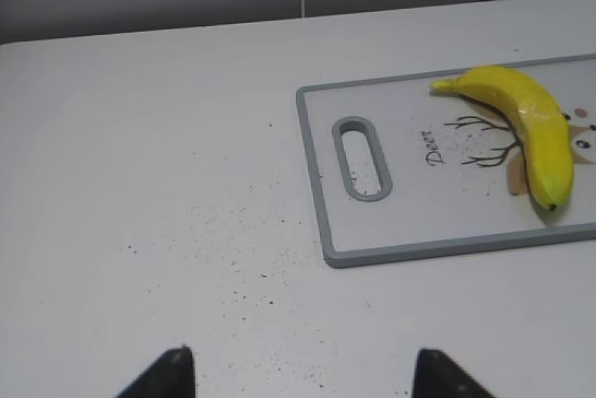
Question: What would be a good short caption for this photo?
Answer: Banana on a deer-print cutting board

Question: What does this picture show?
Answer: A yellow banana rests on a white, gray-edged cutting board on a white surface scattered with dark specks.

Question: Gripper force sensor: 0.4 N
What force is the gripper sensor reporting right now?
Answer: The gripper force sensor reads 0.4 N.

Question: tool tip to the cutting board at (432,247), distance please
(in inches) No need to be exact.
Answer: 12

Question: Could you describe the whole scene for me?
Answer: A white surface is sprinkled with small dark specks, and a pale cutting board with a gray rim and a handle slot lies toward the right. A banana sits on the board, partly covering a printed deer design. Two dark gripper tips poke in from the bottom edge.

